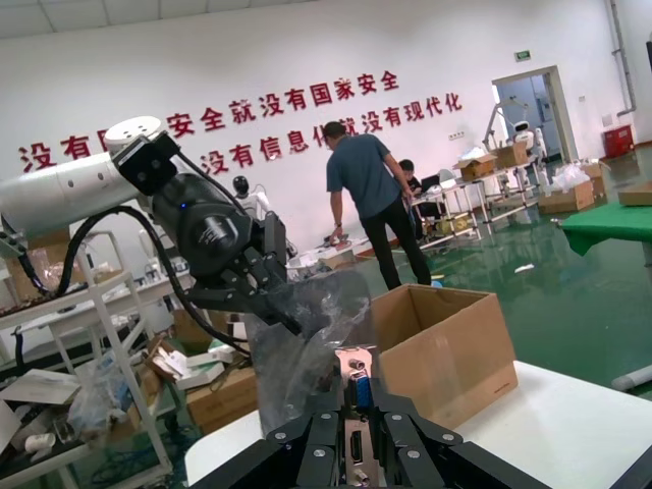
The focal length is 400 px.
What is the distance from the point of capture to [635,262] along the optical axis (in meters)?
2.674

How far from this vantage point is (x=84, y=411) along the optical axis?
5.194 feet

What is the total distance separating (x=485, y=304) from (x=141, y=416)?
1624 millimetres

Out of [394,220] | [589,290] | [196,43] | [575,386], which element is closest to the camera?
[575,386]

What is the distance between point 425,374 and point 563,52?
747.2 cm

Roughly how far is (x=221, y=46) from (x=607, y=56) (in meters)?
6.054

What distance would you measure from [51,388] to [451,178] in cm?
424.1

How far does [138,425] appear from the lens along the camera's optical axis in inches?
65.19

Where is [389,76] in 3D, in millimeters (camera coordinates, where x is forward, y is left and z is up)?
(5442, -840, 2328)

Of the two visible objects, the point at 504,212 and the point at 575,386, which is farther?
the point at 504,212

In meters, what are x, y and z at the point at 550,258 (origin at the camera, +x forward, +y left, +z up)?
(3.301, -1.851, -0.094)

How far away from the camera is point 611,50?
638.4cm

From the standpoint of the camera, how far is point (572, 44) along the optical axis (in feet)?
20.506

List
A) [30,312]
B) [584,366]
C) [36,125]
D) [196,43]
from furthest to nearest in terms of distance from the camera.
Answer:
[196,43] → [36,125] → [584,366] → [30,312]

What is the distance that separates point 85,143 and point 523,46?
622.4cm

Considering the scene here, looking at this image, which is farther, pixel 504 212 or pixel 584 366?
pixel 504 212

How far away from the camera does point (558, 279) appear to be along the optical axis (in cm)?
283.5

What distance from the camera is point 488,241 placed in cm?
445.0

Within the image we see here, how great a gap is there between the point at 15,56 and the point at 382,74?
4.206 meters

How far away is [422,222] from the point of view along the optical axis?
495.0 cm

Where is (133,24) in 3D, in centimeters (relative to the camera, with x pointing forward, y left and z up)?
(444.4, 218.8, 250.1)

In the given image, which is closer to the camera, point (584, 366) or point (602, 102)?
point (584, 366)

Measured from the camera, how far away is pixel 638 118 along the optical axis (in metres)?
6.116
